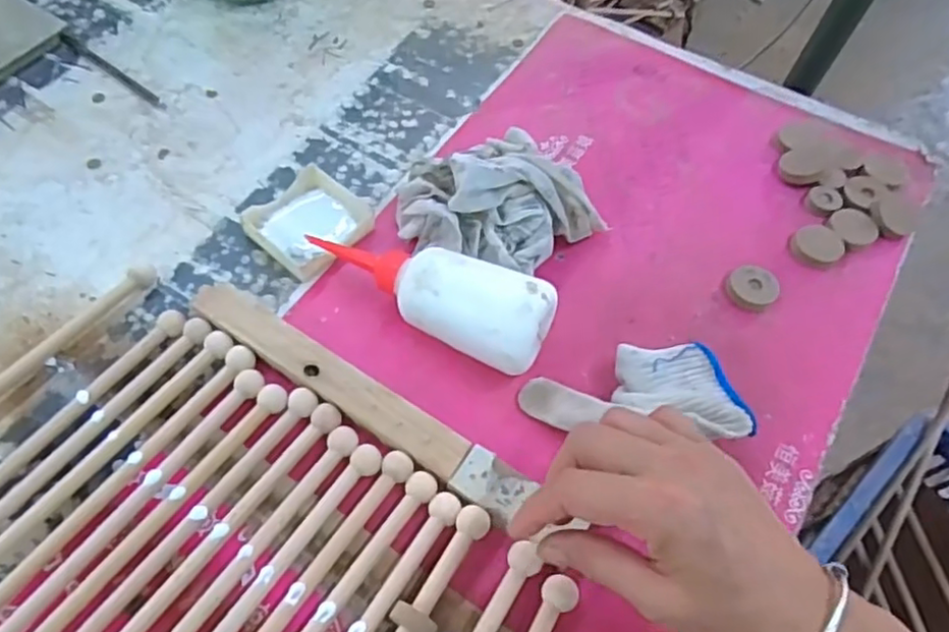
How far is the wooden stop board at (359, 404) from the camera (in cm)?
42.4
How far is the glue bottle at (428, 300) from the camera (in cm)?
44.4
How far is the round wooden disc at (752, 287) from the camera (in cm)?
48.6
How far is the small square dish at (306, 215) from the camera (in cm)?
50.2
